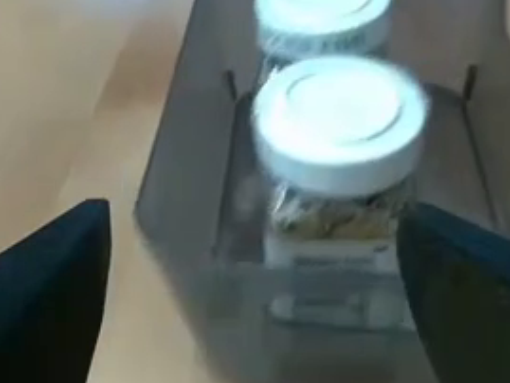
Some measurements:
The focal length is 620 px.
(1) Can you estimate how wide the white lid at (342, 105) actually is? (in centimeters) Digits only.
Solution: 4.3
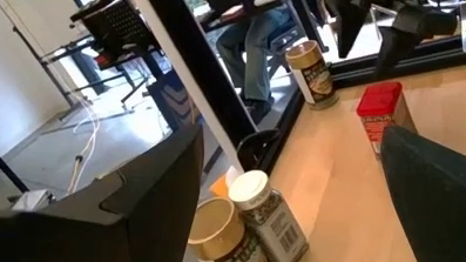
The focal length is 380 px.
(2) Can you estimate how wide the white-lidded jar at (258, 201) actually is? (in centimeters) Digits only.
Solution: 4.3
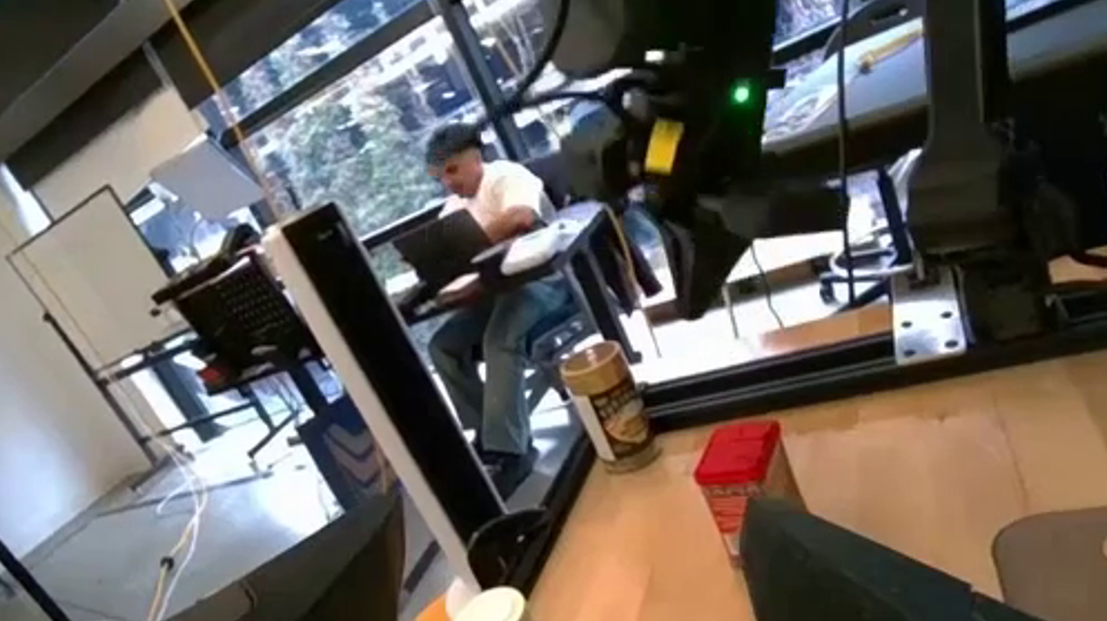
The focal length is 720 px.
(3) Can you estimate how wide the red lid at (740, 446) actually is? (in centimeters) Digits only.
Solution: 4.4
